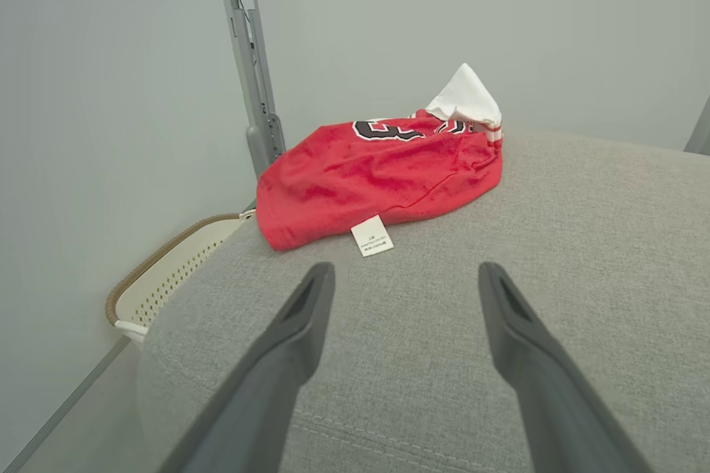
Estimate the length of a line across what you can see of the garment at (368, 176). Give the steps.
True size ~ 26.8 cm
Endpoints: (259, 224), (500, 119)
Size in the image = sqrt((500 - 259)**2 + (224 - 119)**2) = 263 px
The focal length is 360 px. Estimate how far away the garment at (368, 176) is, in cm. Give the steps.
Distance from the camera = focal length * true size / size in the image = 360 * 26.8 / 263 = 36.7 cm
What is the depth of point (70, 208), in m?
0.45
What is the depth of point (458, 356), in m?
0.22
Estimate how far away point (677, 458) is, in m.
0.18
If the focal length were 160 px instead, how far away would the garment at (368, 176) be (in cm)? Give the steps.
Distance from the camera = focal length * true size / size in the image = 160 * 26.8 / 263 = 16.3 cm
